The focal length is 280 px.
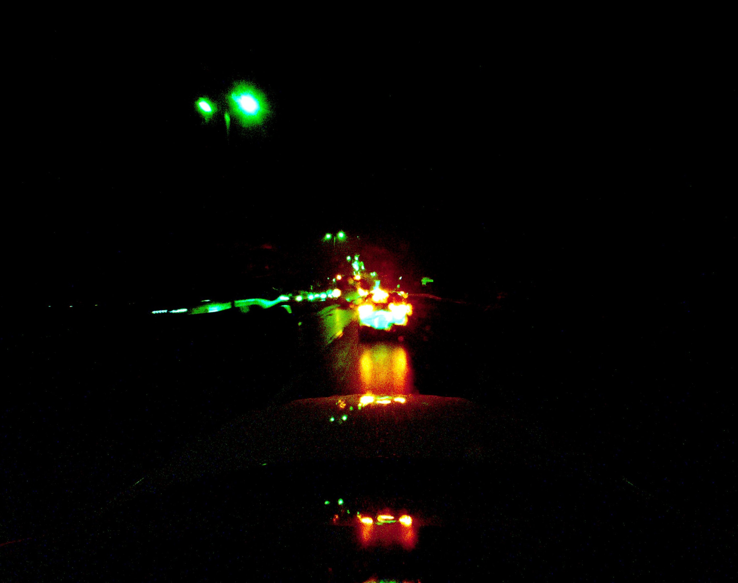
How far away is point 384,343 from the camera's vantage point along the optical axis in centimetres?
823

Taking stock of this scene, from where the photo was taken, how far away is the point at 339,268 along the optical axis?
4292cm

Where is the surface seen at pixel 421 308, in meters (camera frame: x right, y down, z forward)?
(6.78, 2.59, 39.83)

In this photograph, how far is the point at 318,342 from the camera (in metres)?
8.14

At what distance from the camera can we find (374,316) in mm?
9134

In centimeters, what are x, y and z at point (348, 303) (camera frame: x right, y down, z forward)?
(-254, 130, 2762)

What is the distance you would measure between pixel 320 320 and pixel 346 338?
598cm

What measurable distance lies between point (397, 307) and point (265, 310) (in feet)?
31.3

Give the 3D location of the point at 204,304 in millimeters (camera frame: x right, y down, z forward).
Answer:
(-12548, 1073, 20474)

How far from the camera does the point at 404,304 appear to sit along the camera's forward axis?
32.3 ft

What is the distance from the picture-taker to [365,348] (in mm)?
7365

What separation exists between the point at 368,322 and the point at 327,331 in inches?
90.2

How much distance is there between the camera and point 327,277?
4264cm

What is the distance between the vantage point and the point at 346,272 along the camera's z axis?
4332 cm

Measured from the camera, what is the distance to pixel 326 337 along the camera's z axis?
9022mm
